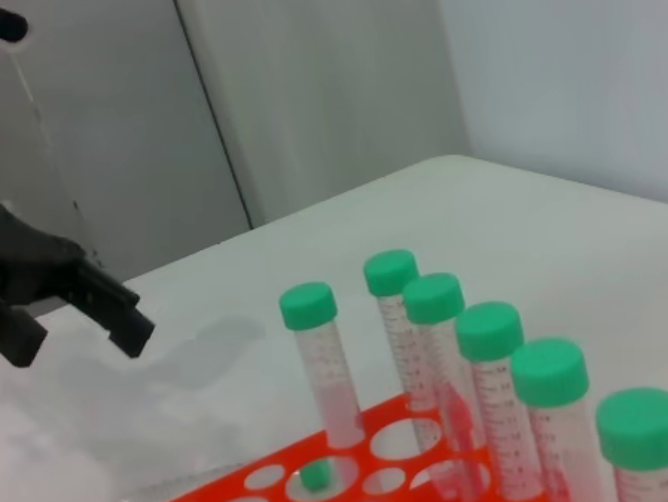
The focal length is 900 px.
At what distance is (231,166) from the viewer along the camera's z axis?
200.0 centimetres

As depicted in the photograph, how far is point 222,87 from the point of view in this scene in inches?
73.03

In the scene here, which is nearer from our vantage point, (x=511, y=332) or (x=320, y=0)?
(x=511, y=332)

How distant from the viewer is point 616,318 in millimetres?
506

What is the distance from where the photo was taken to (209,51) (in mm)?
1833

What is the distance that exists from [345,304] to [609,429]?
1.315ft

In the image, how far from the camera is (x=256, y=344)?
592 mm

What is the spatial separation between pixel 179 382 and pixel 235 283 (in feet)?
0.487

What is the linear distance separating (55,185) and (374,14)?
0.927m

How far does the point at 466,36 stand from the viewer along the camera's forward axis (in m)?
0.797

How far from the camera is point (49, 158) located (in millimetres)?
1860

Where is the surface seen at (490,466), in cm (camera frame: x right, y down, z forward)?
(5.6, 7.7, 32.3)

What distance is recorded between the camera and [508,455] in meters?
0.297

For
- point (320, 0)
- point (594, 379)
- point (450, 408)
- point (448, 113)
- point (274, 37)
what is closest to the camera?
point (450, 408)

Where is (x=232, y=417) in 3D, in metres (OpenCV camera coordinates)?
(-0.057, 0.094, 0.512)

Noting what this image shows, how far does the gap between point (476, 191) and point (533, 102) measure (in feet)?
0.286

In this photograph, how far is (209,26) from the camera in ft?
5.816

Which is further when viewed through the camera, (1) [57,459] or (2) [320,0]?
(2) [320,0]

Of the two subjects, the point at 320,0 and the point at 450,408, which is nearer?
the point at 450,408

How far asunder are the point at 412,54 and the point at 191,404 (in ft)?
2.472

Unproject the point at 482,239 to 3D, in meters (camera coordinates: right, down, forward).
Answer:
(0.110, -0.009, 0.662)

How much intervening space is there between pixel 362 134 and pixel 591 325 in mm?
932

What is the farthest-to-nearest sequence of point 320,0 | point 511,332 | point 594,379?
point 320,0 → point 594,379 → point 511,332
